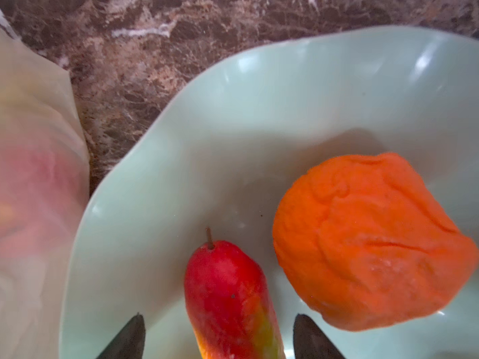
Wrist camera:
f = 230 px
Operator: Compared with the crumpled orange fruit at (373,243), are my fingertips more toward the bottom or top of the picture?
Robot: bottom
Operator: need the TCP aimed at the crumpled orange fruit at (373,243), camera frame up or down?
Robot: up
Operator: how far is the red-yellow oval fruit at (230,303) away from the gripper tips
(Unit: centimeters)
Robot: 0.9
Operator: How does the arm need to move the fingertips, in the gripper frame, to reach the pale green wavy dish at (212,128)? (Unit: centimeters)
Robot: left by 0.3, up by 6.8, forward by 3.7
